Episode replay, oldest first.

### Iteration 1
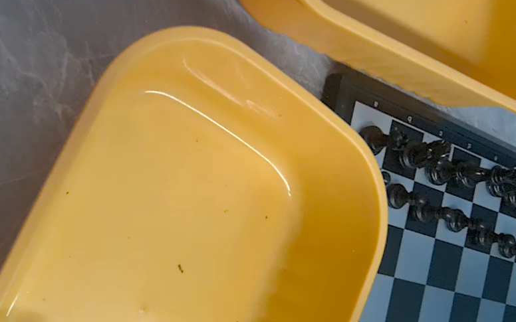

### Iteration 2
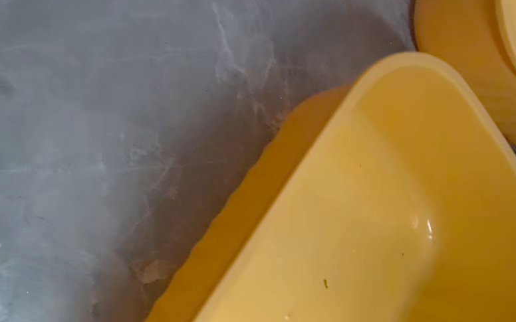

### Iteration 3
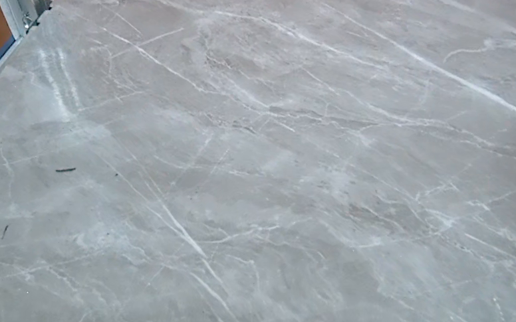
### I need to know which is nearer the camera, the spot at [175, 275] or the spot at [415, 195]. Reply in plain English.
Of the spot at [175, 275] and the spot at [415, 195], the one in front from the camera's view is the spot at [175, 275].

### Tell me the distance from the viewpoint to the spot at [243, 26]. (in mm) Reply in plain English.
The spot at [243, 26] is at a depth of 363 mm.

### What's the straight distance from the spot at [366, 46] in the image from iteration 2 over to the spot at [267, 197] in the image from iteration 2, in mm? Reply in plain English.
The real-world distance between the spot at [366, 46] in the image from iteration 2 and the spot at [267, 197] in the image from iteration 2 is approximately 139 mm.

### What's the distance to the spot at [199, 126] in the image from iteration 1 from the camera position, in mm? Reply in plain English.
From the lens, the spot at [199, 126] in the image from iteration 1 is about 252 mm away.

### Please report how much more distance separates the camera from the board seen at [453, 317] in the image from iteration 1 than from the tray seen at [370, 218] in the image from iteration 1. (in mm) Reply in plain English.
The difference in camera distance, the board seen at [453, 317] in the image from iteration 1 minus the tray seen at [370, 218] in the image from iteration 1, is 107 mm.

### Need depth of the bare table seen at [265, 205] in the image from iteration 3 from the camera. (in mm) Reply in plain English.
Measured from the camera, the bare table seen at [265, 205] in the image from iteration 3 is 235 mm away.

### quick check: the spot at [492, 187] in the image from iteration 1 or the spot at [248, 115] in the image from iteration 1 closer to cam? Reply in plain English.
Of the spot at [248, 115] in the image from iteration 1 and the spot at [492, 187] in the image from iteration 1, the one nearer the lens is the spot at [248, 115] in the image from iteration 1.

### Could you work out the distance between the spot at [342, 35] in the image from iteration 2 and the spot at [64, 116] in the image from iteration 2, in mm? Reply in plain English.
The straight-line distance between the spot at [342, 35] in the image from iteration 2 and the spot at [64, 116] in the image from iteration 2 is 164 mm.

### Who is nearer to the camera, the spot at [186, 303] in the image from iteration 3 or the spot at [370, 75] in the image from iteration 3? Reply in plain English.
Weighing the spot at [186, 303] in the image from iteration 3 against the spot at [370, 75] in the image from iteration 3 for camera distance, the nearer is the spot at [186, 303] in the image from iteration 3.

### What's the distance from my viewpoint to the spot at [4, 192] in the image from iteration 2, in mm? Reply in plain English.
In camera coordinates, the spot at [4, 192] in the image from iteration 2 has a depth of 179 mm.

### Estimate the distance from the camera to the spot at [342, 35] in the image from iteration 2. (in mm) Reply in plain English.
The distance between the lens and the spot at [342, 35] in the image from iteration 2 is 272 mm.

